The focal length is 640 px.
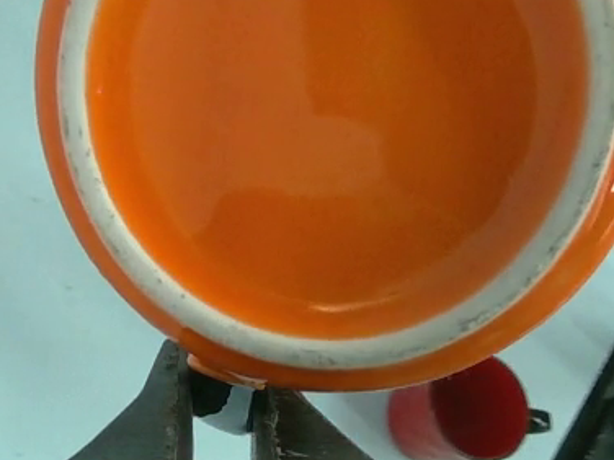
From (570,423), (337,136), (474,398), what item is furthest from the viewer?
(570,423)

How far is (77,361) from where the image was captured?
49.3 centimetres

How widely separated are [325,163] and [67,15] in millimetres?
44

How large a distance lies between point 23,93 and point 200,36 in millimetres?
543

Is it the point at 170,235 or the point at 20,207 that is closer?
the point at 170,235

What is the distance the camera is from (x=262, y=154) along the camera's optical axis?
0.337 feet

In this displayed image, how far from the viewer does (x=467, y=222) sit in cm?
9.8

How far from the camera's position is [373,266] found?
9.9cm

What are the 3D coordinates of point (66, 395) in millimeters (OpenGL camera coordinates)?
(-190, -131, -479)

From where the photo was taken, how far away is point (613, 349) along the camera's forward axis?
68.8cm

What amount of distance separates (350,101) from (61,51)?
0.145 feet

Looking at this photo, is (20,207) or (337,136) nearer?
(337,136)

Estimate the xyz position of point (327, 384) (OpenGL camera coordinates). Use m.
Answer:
(0.003, -0.023, -0.093)

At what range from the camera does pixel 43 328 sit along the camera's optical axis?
0.494 m

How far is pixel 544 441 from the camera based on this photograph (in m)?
0.614

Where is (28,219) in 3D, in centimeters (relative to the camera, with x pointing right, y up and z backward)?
(-23.9, 1.0, -52.9)

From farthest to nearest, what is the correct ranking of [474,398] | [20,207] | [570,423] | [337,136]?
[570,423] → [474,398] → [20,207] → [337,136]

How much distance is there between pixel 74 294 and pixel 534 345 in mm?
446

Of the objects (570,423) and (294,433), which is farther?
(570,423)

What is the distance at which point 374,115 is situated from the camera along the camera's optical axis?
10.2 cm

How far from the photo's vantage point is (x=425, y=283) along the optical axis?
9.7cm

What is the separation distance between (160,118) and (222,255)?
2.4 centimetres

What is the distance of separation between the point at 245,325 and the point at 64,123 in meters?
0.040
